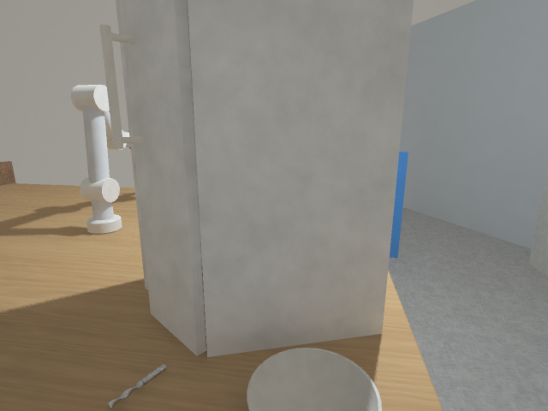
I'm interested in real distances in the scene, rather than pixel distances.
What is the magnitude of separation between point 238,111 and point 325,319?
0.287 meters

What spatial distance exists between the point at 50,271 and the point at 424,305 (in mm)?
2168

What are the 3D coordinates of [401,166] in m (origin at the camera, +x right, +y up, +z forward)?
(1.086, 0.333, 2.745)

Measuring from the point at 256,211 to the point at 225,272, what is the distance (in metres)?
0.083

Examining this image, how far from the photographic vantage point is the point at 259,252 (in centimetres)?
38.6

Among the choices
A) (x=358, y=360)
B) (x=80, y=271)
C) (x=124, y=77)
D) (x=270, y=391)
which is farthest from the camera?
(x=80, y=271)

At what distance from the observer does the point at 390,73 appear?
366 millimetres

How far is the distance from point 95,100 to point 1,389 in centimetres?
65.4

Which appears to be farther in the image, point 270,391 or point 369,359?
point 369,359

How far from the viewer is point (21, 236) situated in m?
0.844

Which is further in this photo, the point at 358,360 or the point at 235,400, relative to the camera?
the point at 358,360

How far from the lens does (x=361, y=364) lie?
15.49 inches

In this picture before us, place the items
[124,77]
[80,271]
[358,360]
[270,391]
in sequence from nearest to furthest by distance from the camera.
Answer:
[270,391] < [358,360] < [124,77] < [80,271]

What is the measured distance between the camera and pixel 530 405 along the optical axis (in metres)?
1.382

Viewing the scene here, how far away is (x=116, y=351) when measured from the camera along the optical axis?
1.361 ft

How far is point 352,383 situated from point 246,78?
342 millimetres

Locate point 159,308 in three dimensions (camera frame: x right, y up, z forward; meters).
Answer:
(-0.165, -0.149, 0.464)

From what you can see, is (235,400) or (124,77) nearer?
(235,400)

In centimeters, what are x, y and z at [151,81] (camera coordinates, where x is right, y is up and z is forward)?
(-13.9, 14.1, 36.7)

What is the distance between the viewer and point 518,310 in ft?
6.888

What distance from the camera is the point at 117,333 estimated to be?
0.451 m

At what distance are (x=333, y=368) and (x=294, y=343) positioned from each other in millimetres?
77

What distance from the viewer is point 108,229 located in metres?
0.866
